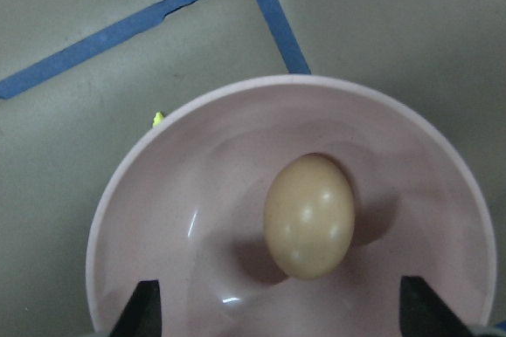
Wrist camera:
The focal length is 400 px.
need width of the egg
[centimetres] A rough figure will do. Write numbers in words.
Four centimetres
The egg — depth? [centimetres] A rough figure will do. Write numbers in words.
Seventeen centimetres
